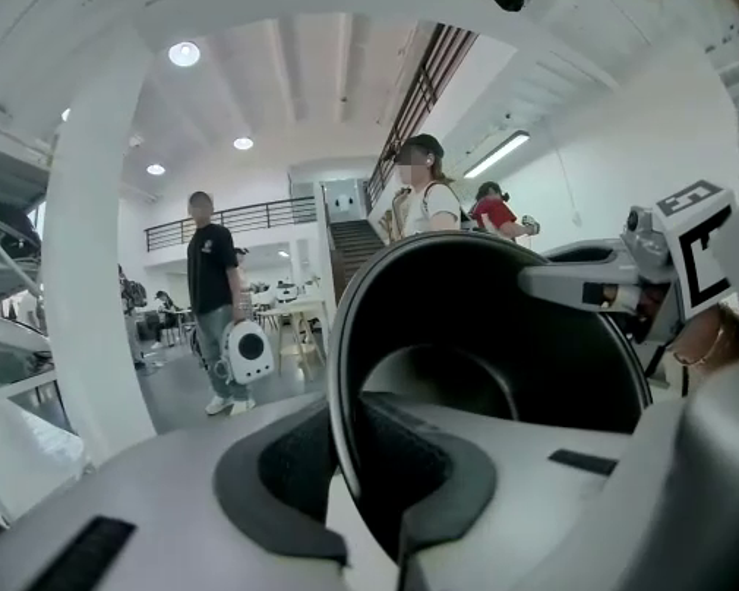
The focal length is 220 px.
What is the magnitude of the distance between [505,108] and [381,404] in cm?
290.0

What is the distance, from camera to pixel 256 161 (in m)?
4.703

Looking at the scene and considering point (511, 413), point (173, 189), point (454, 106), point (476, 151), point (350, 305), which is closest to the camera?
point (350, 305)

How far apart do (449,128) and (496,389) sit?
8.491 feet

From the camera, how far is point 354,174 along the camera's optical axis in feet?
17.862

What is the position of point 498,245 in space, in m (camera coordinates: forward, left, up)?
(0.159, -0.101, 0.038)

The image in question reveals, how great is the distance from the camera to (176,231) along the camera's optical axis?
4535 millimetres

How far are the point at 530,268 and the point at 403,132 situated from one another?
3943mm

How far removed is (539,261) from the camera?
16.7 cm

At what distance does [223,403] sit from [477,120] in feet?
11.584

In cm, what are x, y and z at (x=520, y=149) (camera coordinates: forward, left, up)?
(229.4, -202.6, 186.6)

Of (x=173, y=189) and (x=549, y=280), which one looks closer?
(x=549, y=280)

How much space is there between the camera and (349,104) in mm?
4276

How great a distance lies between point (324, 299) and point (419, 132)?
2.522 metres

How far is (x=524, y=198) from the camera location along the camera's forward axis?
8.168ft

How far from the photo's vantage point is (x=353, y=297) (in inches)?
4.67

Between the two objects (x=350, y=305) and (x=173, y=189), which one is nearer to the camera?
(x=350, y=305)

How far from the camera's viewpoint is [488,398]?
0.560 feet

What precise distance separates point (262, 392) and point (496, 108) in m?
3.578

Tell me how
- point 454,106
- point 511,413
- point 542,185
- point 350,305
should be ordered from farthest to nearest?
point 542,185
point 454,106
point 511,413
point 350,305

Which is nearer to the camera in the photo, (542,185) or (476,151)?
(542,185)

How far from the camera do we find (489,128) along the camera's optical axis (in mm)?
2035

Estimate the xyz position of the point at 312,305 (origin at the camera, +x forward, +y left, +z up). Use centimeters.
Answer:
(240.6, 63.4, -11.0)
